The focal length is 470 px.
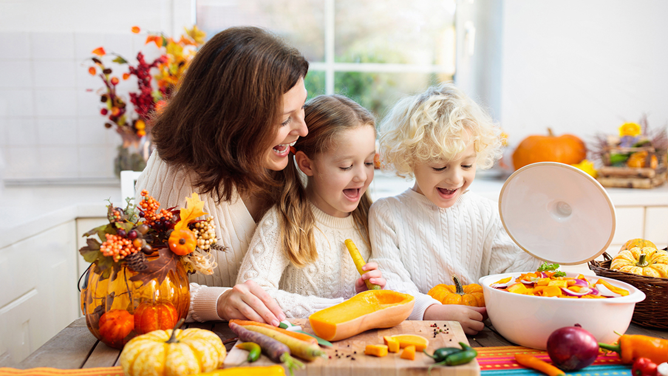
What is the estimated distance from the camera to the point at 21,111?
230 cm

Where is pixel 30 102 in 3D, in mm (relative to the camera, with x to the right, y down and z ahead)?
(-1475, -416, 2305)

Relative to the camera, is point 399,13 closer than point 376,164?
No

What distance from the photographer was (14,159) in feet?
7.64

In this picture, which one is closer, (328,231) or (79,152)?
(328,231)

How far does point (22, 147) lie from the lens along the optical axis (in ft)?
7.64

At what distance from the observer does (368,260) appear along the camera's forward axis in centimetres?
129

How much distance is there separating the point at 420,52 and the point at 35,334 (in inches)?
90.1

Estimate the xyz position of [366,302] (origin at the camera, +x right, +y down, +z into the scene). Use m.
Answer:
(0.06, 0.22, 0.93)

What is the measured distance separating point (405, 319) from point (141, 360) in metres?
0.49

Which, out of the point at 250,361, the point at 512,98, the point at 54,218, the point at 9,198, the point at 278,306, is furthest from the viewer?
the point at 512,98

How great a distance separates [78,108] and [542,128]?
2434mm

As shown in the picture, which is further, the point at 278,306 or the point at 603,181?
the point at 603,181

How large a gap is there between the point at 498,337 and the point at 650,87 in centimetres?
237

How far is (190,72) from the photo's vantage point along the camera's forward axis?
44.1 inches

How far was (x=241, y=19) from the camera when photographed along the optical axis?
8.41 ft

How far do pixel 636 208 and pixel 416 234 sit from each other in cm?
140

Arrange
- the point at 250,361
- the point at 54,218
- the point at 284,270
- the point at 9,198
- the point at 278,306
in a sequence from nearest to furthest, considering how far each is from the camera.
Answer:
the point at 250,361 → the point at 278,306 → the point at 284,270 → the point at 54,218 → the point at 9,198

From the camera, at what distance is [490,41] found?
8.84 feet

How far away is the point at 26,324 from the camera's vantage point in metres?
1.58

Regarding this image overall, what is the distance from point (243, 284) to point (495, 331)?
53cm

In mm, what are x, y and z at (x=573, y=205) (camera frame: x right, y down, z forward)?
(494, 36, 977)

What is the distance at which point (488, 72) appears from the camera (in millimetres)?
2721
